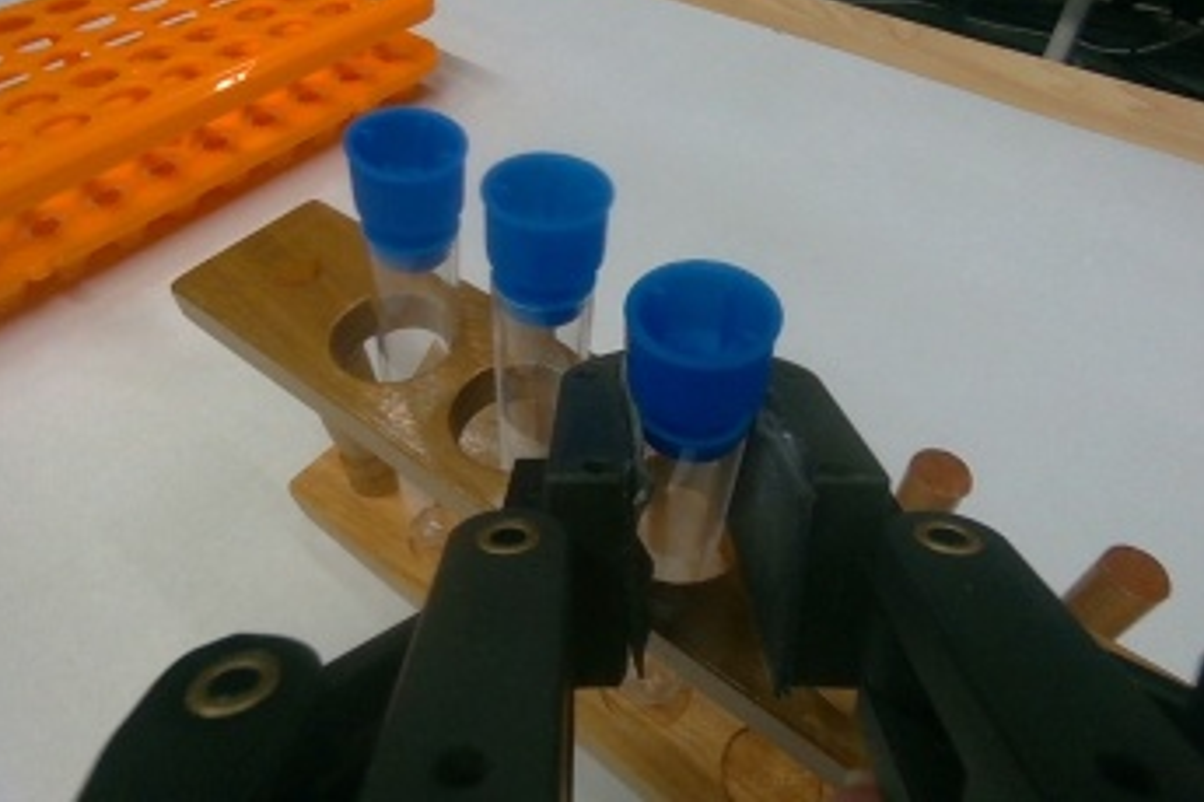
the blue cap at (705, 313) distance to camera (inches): 3.2
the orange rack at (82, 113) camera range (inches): 10.2
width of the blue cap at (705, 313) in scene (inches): 0.5
